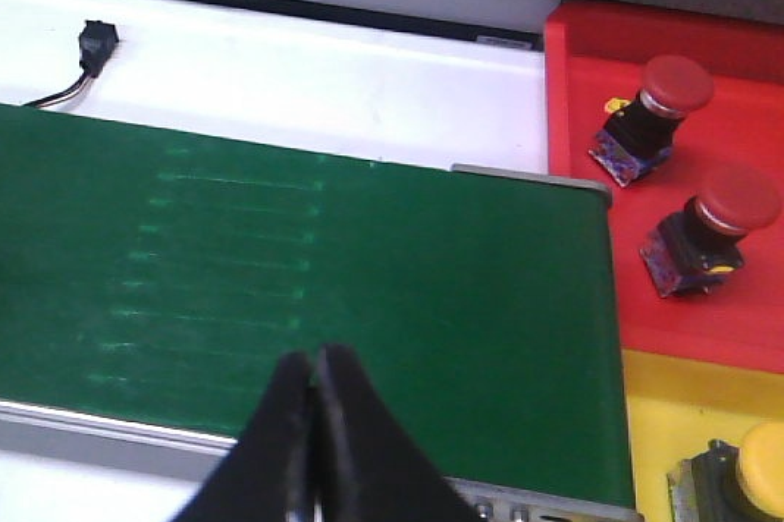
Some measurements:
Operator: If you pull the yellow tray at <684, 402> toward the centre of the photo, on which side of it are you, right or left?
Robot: Left
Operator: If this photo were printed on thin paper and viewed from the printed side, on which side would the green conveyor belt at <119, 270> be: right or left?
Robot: Left
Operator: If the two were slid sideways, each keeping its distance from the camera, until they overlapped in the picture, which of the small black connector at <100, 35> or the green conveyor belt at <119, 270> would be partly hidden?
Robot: The small black connector
